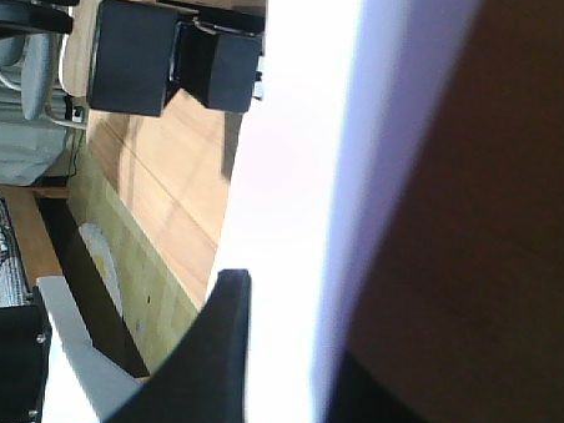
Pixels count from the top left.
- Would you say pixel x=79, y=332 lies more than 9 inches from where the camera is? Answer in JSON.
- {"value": true}
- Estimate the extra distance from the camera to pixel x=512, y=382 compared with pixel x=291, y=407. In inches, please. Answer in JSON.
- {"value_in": 1.1}
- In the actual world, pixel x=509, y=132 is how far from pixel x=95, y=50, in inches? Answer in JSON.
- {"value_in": 4.3}
